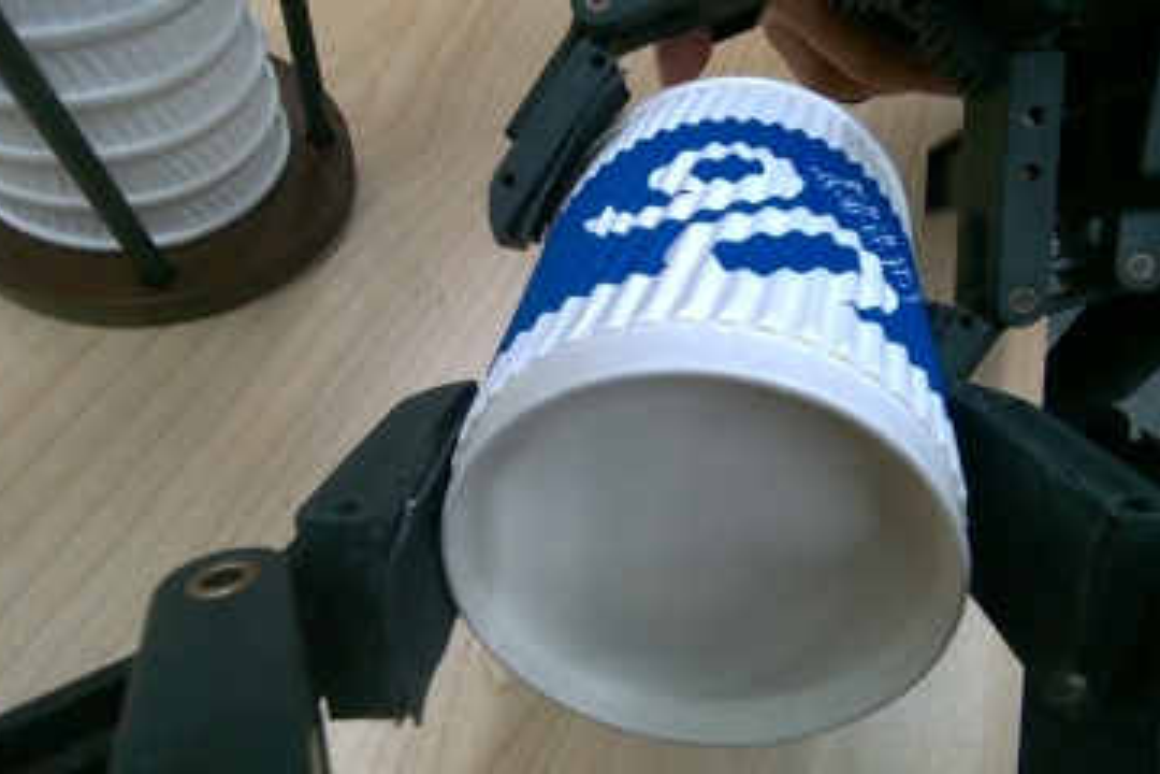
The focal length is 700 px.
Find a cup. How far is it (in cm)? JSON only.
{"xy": [707, 543], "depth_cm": 7.2}
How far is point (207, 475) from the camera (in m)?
0.170
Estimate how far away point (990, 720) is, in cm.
17.6
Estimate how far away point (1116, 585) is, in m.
0.065
